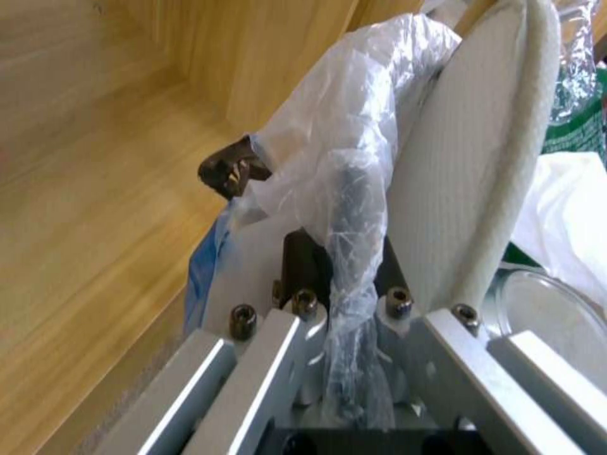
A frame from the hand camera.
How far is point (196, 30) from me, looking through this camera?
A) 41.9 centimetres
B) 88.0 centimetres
A) 41.9 centimetres
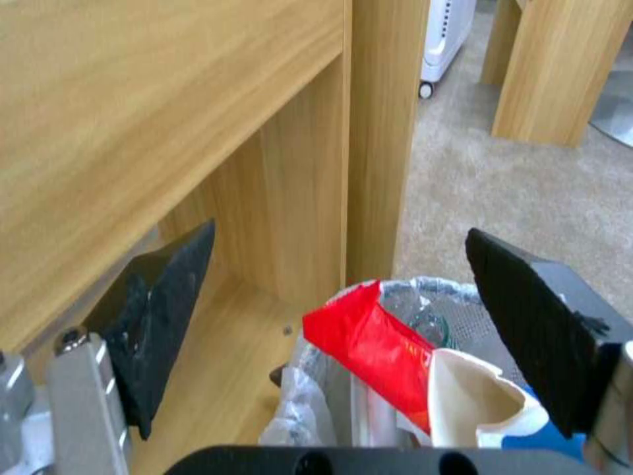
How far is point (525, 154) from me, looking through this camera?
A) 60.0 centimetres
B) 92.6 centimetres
B) 92.6 centimetres
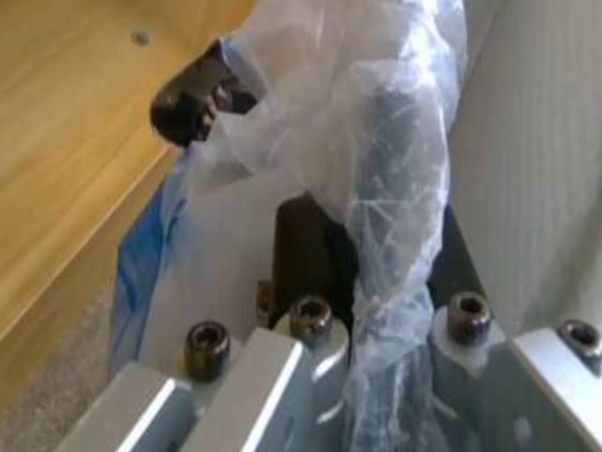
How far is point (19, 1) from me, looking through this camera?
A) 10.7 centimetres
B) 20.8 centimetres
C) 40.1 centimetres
C) 40.1 centimetres
